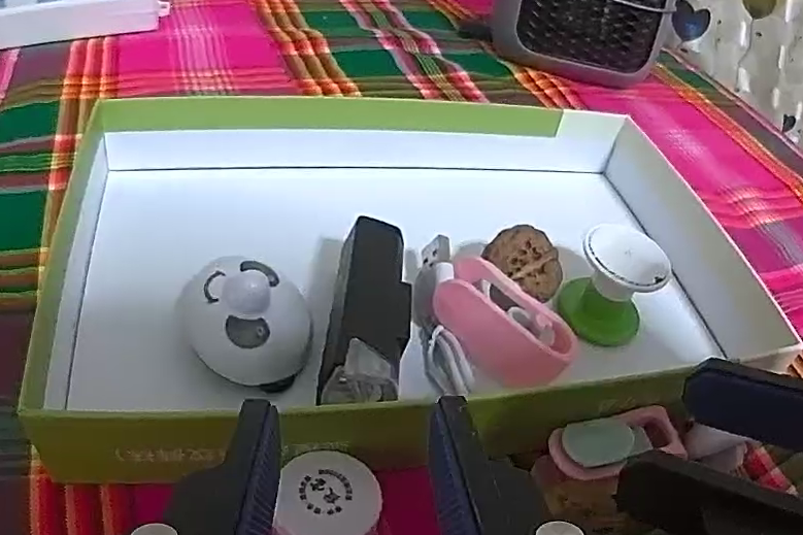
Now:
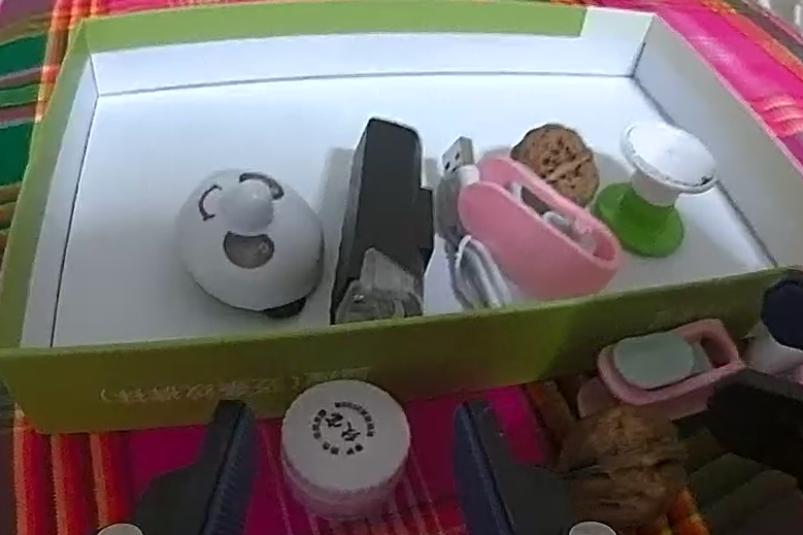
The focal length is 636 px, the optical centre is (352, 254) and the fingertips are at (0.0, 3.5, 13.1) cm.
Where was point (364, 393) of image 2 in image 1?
[344, 463]
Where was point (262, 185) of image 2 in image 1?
[260, 274]
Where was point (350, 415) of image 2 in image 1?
[332, 481]
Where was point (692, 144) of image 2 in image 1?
[648, 246]
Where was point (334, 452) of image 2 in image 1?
[317, 511]
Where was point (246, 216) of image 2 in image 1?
[246, 302]
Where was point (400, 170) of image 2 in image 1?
[384, 265]
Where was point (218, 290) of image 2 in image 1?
[218, 366]
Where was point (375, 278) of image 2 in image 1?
[358, 364]
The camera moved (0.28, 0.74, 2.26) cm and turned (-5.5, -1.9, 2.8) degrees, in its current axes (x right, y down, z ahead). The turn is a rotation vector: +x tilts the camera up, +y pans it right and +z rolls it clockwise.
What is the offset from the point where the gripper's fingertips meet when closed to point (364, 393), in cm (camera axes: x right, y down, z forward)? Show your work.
Match in image 1: (344, 463)
Lens distortion: small
With the camera's turn undone = (344, 463) rotated by (5.5, 1.9, -2.8) degrees = (374, 397)
Parallax in x = 374 - 364 = 10 px
Pixels from centre = 374 - 352 = 22 px
Depth = (focal length * move right - pixels from centre * move ahead) / parallax = (636 * 0.28 - 22 * 2.26) / 10 = (178.08 - 49.72) / 10 = 128.36 / 10 = 12.8 cm
Right of the camera = (x - centre x) * depth / focal length = (364 - 352) * 12.8 / 636 = 0.2 cm
Down from the camera = (y - centre y) * depth / focal length = (393 - 254) * 12.8 / 636 = 2.8 cm
From the fingertips = (right, down, depth) - fingertips = (0.2, 2.8, 12.8) - (0.0, 3.5, 13.1) = (0.2, -0.7, -0.3) cm
Between the fingers? yes
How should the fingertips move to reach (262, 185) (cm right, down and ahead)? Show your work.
Match in image 1: (260, 274)
Lens distortion: small
With the camera's turn undone = (260, 274) rotated by (5.5, 1.9, -2.8) degrees = (281, 217)
Parallax in y = 217 - 185 = 32 px
Pixels from centre = 217 - 254 = -37 px
Depth = (focal length * move down - pixels from centre * move ahead) / parallax = (636 * 0.74 - (-37) * 2.26) / 32 = (470.64 - (-83.62)) / 32 = 554.26 / 32 = 17.3 cm
Right of the camera = (x - centre x) * depth / focal length = (262 - 352) * 17.3 / 636 = -2.4 cm
Down from the camera = (y - centre y) * depth / focal length = (185 - 254) * 17.3 / 636 = -1.9 cm
From the fingertips = (right, down, depth) - fingertips = (-2.4, -1.9, 17.3) - (0.0, 3.5, 13.1) = (-2.4, -5.4, 4.2) cm
Between the fingers? no
